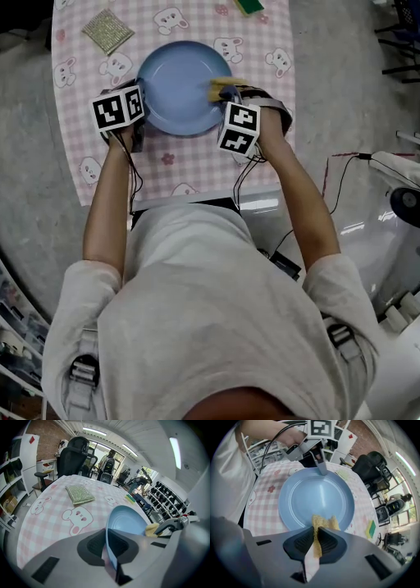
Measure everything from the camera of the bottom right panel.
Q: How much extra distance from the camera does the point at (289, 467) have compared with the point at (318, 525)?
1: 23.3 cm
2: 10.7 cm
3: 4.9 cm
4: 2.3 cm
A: 2
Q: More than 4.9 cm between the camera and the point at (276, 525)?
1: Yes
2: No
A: 1
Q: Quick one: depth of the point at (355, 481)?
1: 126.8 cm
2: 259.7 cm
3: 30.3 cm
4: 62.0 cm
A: 3
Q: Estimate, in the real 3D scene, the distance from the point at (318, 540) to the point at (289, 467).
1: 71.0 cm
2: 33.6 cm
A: 2
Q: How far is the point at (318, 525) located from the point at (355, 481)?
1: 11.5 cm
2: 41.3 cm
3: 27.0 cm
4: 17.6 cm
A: 2
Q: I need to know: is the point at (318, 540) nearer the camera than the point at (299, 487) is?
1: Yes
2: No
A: 1
